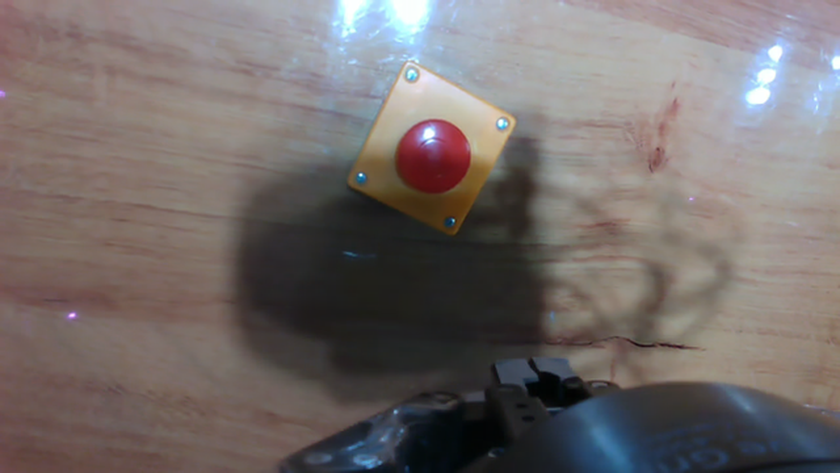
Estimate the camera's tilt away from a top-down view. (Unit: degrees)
15°.
